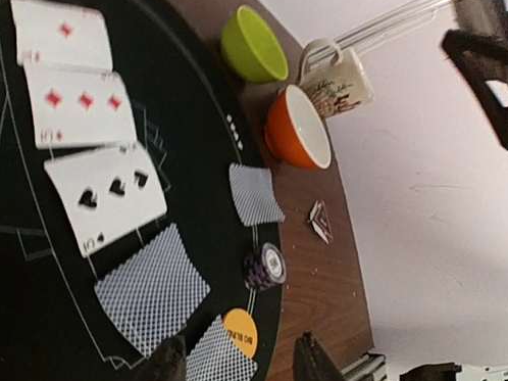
The separation between the fingertips and the orange disc at pixel (240, 324) measures 7.6 in.
